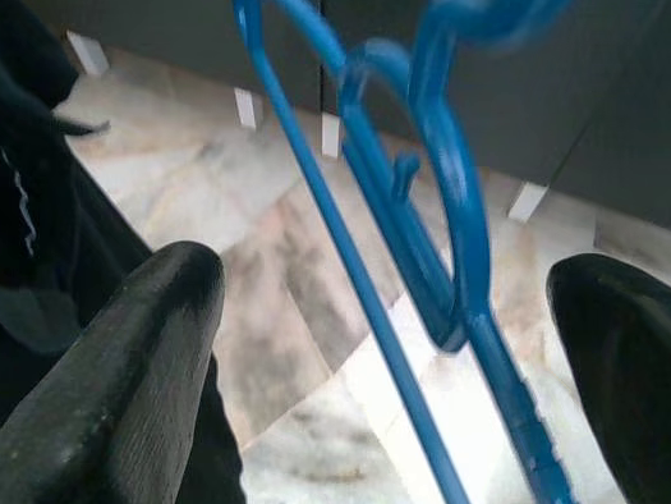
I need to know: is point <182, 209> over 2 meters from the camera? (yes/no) No.
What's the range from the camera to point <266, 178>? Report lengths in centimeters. The camera is 108.0 centimeters from point <266, 178>.
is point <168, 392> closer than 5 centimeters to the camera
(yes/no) No.
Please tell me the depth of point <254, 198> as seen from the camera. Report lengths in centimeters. Point <254, 198> sits about 105.3 centimeters away.
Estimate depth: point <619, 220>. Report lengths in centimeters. Approximately 104.3 centimeters.
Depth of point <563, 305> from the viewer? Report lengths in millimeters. It's 96 millimeters away.
